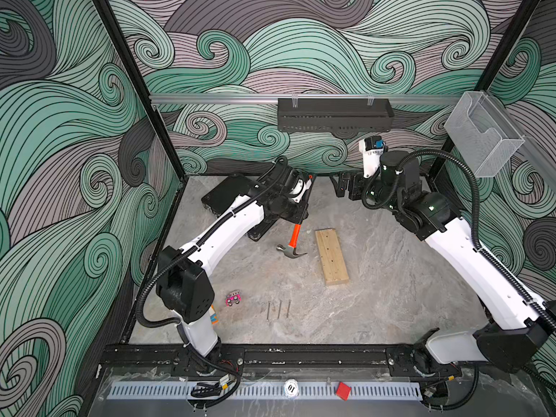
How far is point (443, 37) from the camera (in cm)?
83.6
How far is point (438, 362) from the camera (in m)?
0.618
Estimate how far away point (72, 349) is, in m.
0.665
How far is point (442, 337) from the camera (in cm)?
60.5
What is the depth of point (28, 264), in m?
0.557
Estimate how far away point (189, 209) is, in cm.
111.4
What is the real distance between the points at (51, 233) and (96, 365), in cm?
40.9
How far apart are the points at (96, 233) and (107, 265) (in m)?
0.106
